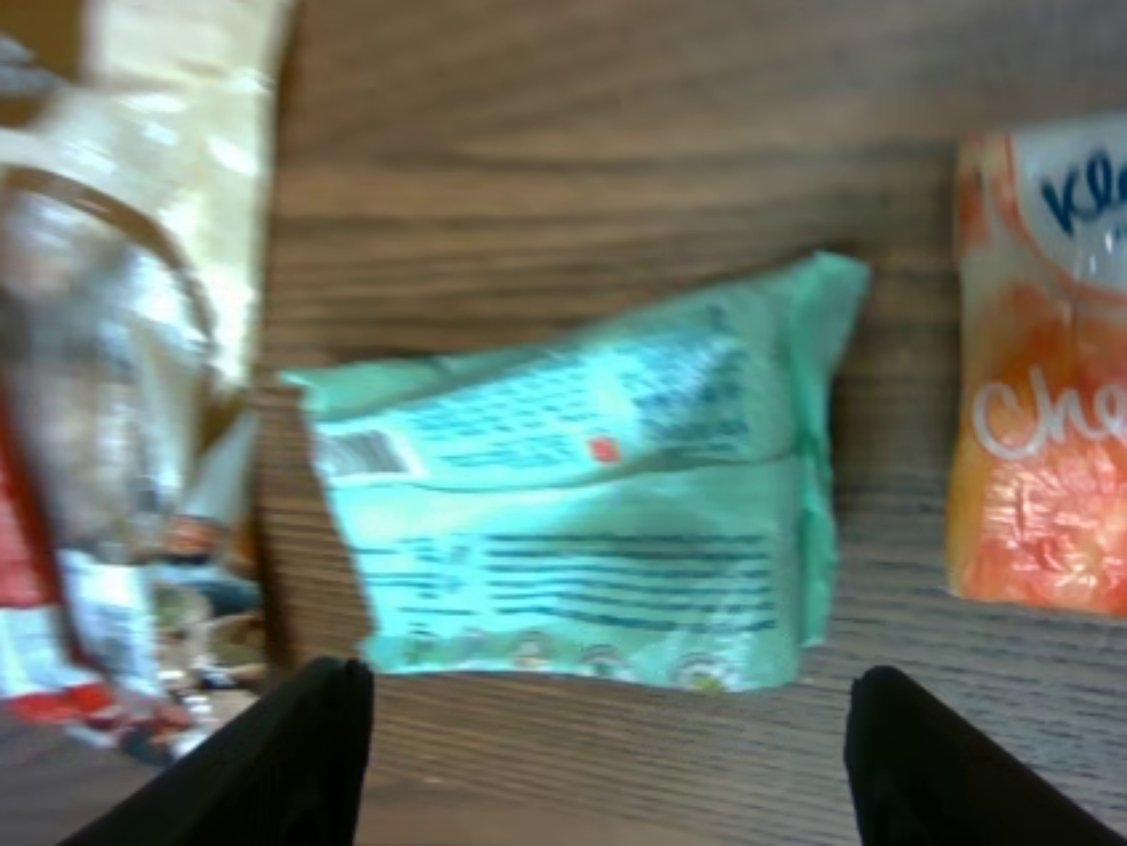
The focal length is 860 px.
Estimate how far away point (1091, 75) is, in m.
0.137
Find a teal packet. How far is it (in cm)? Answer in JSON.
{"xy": [576, 483], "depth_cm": 16.0}
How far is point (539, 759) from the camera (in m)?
0.215
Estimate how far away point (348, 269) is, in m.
0.201
